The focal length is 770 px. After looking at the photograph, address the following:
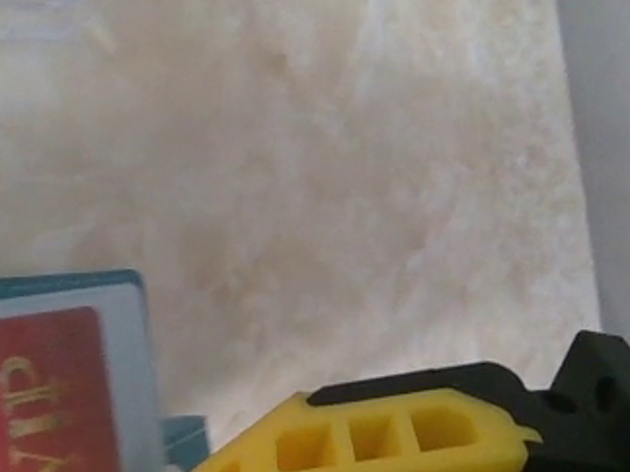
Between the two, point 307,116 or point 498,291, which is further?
point 498,291

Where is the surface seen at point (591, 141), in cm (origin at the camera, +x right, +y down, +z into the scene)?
(21.9, -7.5, 65.0)

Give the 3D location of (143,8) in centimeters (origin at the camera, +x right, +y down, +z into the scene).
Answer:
(-5.0, -6.6, 22.1)

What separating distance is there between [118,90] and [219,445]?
0.107 metres

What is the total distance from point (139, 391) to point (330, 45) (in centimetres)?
17.9

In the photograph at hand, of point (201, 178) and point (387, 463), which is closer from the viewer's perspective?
point (387, 463)

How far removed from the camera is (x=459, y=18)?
0.430 metres

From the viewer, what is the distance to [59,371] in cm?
15.9

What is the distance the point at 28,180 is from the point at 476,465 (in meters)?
0.120

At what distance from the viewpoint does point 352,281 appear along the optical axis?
0.990 ft

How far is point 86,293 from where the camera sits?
172 millimetres

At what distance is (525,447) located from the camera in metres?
0.126

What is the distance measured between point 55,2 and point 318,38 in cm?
12.9

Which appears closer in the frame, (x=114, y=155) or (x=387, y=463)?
(x=387, y=463)

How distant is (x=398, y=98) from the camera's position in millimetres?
355

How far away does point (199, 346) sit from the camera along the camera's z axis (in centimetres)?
22.3

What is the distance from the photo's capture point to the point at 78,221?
190 mm

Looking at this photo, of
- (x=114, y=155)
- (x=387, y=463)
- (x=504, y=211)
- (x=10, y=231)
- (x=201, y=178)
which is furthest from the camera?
(x=504, y=211)

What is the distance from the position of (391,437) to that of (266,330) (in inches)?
4.82

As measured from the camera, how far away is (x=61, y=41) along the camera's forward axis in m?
0.193

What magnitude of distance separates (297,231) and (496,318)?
18.6 centimetres

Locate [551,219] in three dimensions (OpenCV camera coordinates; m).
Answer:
(0.152, -0.010, 0.524)

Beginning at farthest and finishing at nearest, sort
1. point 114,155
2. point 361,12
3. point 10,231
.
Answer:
point 361,12, point 114,155, point 10,231
